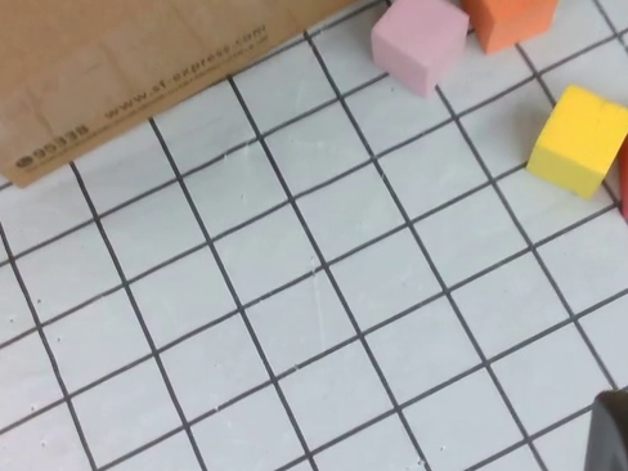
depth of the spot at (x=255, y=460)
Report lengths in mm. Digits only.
378
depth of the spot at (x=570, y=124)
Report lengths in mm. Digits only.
370
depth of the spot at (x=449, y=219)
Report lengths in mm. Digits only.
399
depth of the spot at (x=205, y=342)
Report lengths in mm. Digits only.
398
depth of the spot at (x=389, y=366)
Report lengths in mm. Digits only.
383
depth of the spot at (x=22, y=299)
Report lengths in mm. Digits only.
416
